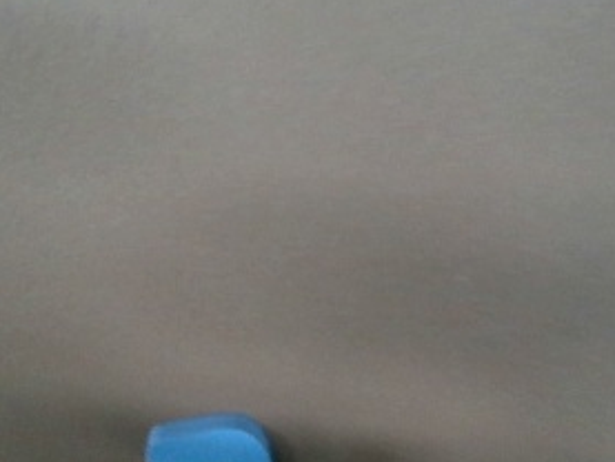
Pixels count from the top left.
> Kindly provide the distance between the surface at (29,123) and the surface at (336,36). I need it in inches. Roughly is fine.
2
> Kindly provide the distance between the surface at (5,103) and the surface at (178,360). I need it in inches. Roughly is fine.
2
> Kindly provide the distance between the surface at (396,45) and the surface at (232,263). I need it in inches. Roughly is fine.
2
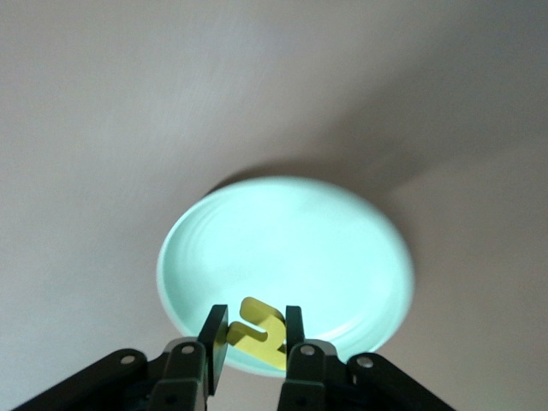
> Kindly provide the distance between the surface at (29,242) and the surface at (47,318). I need it in inches. Roughly is fine.
4
> Kindly provide the distance between the surface at (471,284) and the surface at (221,309). I need it in inches. Roughly is fine.
9
> Kindly provide the distance between the surface at (419,291) and the surface at (110,358). I need it in inches. Roughly is fine.
10
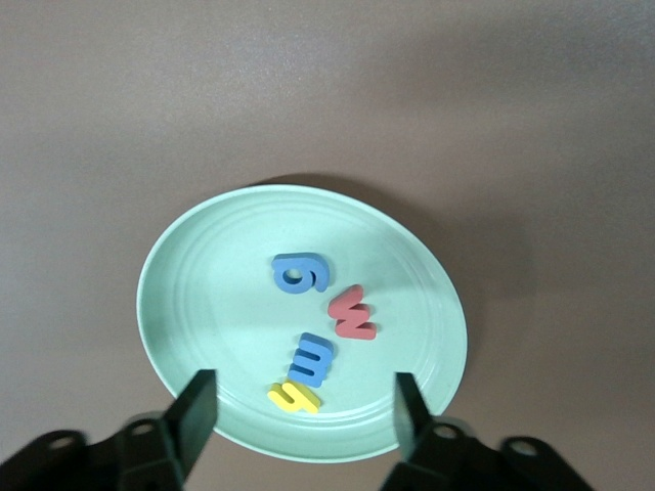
> Kindly provide the distance between the surface at (373,105) and the surface at (291,344). I need it in inches. Roughly is fine.
6
> Kindly provide the distance between the surface at (493,364) and the surface at (384,105). I need it in inches. Roughly is fine.
7
> Kindly provide the distance between the surface at (184,381) and the surface at (415,47). I need it in inches. Roughly is fine.
10
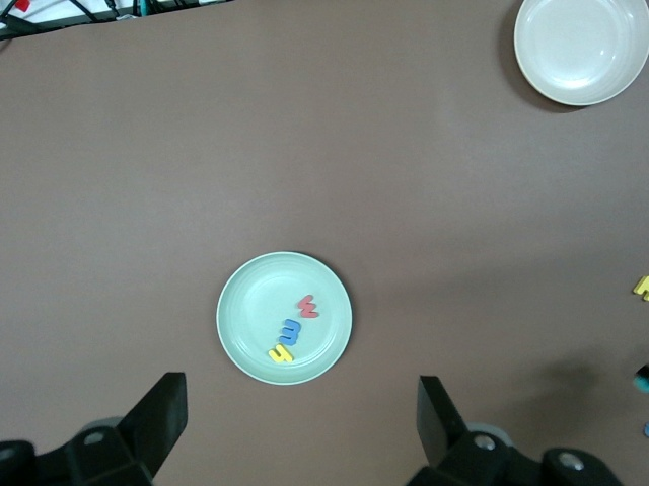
> Kindly provide the distance between the surface at (301,456) and the surface at (328,281). I need it in inches. Roughly is fine.
11
> Kindly provide the distance between the surface at (453,447) and the surface at (242,24). I need it in inches. Roughly is fine.
25
> Kindly provide the distance between the surface at (172,71) and the surface at (633,223). I need it in inches. Roughly is fine.
29
